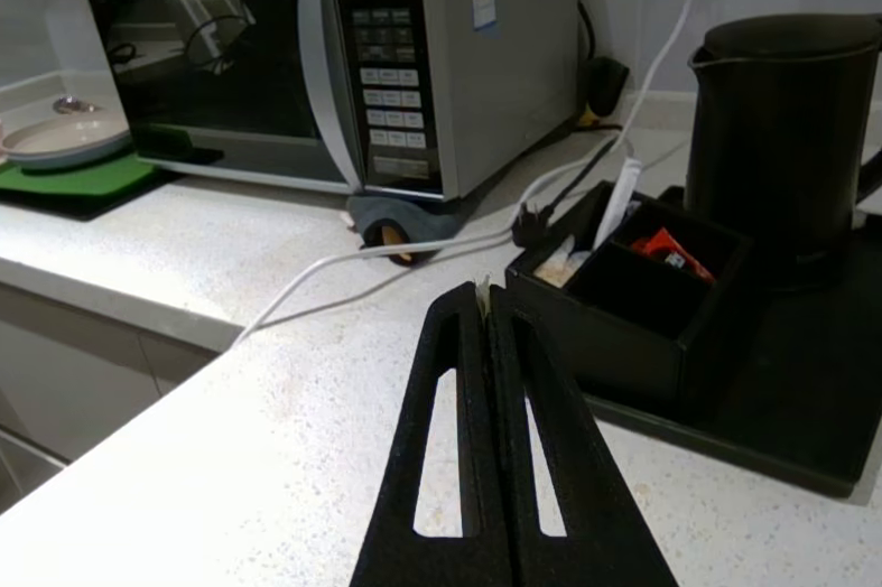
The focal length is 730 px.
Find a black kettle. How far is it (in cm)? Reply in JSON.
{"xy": [783, 66], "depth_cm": 49.0}
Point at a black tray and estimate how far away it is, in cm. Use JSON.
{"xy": [789, 425], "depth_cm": 44.6}
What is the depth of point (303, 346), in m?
0.591
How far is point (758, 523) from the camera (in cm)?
39.6
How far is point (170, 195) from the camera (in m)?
0.919
